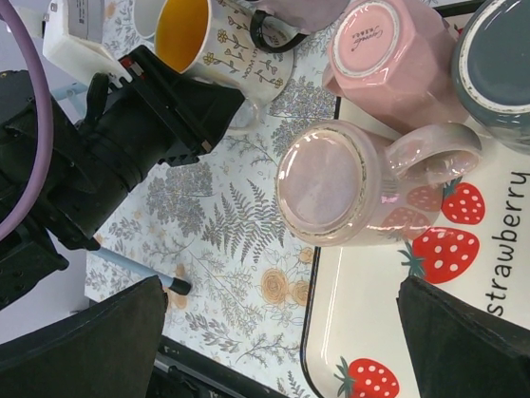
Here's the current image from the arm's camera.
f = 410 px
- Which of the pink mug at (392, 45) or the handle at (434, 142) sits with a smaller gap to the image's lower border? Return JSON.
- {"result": "the handle"}
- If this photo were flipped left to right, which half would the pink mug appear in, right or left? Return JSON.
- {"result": "left"}
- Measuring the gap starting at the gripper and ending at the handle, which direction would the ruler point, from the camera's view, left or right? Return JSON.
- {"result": "right"}
